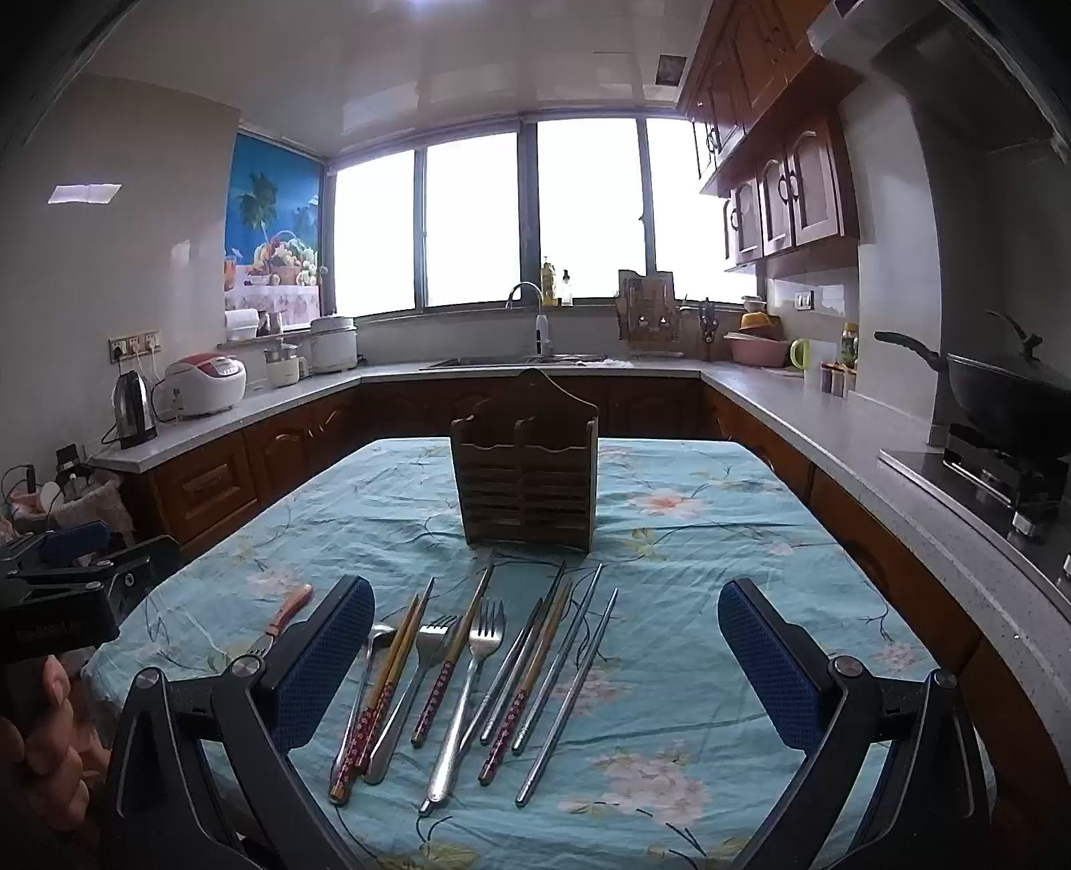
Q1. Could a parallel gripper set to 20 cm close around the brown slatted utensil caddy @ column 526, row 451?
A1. yes

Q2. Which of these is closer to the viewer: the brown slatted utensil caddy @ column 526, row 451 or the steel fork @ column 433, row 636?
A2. the steel fork

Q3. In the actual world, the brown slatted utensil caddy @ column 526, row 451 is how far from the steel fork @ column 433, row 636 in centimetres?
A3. 18.4 cm

